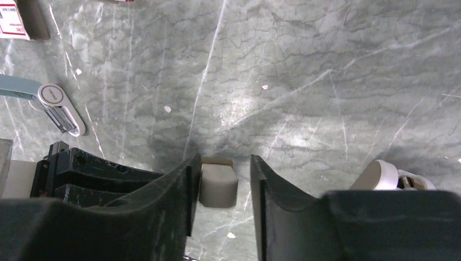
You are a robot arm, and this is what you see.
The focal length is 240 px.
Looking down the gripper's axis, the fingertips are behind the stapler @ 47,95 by 110 mm.
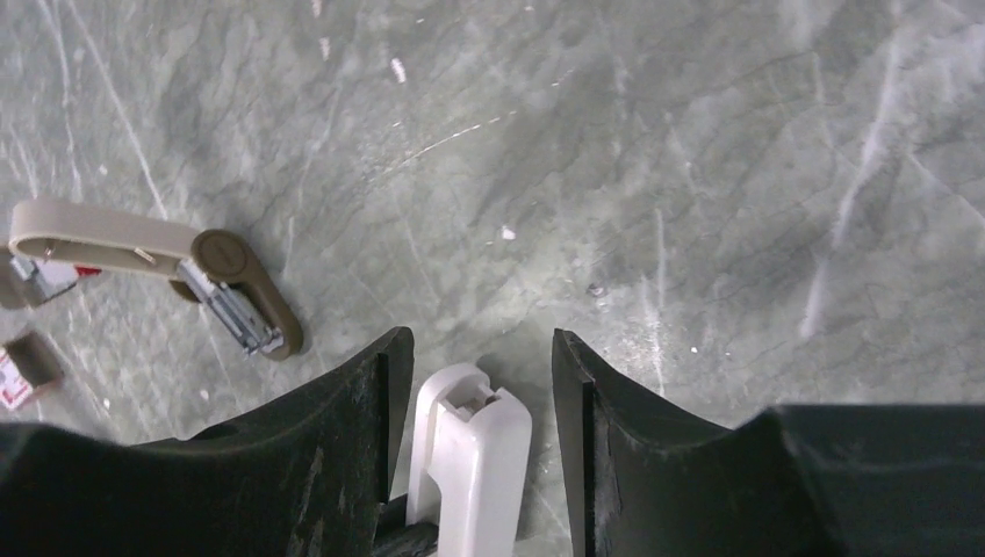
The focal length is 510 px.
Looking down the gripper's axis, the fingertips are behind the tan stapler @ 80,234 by 46 mm.
